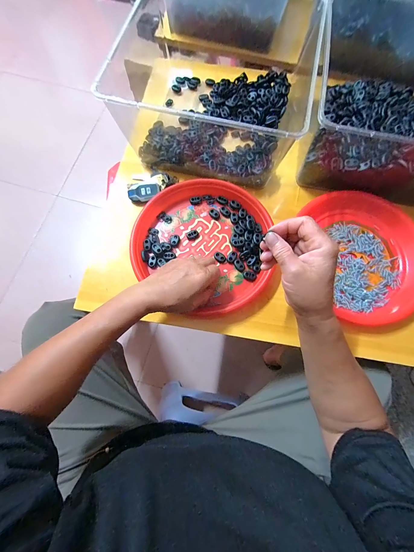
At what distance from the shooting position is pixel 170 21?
55.5cm

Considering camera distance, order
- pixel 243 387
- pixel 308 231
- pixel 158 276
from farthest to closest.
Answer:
1. pixel 243 387
2. pixel 158 276
3. pixel 308 231

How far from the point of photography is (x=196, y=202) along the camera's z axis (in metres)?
0.43

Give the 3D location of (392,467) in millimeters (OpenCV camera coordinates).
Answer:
(201, 207, 251)

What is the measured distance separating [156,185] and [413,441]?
104.5 centimetres

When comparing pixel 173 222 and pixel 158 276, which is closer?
pixel 158 276

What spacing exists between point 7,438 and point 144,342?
0.65 m

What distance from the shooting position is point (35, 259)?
92.2cm

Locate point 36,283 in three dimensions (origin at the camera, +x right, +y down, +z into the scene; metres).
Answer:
(-0.665, 0.028, 0.901)

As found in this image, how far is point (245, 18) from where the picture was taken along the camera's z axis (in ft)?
1.64

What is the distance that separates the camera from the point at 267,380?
785 millimetres

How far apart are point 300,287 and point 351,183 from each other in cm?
27.5

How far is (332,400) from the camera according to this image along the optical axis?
308 millimetres

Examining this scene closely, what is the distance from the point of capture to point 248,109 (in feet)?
1.56

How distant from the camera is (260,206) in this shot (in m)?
0.40

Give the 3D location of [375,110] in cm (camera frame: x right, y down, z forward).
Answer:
(28.0, -27.6, 38.6)

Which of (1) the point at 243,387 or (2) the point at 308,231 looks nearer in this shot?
(2) the point at 308,231

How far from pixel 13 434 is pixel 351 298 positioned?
45.4cm

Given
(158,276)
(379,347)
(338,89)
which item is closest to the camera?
(158,276)

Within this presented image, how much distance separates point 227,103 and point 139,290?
43.6 cm

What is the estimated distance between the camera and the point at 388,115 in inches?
14.71

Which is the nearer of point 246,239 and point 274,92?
point 246,239

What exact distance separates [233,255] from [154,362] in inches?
23.88
